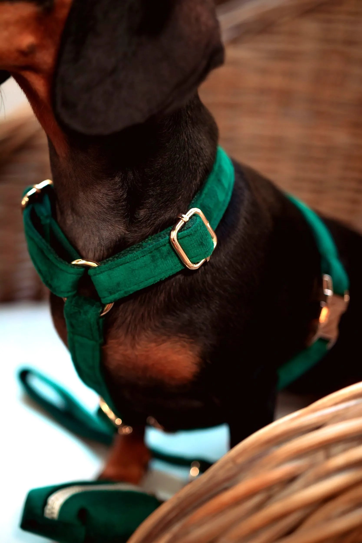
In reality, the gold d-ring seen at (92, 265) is 29 mm wide.
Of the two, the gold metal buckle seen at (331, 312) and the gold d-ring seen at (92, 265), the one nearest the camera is the gold d-ring.
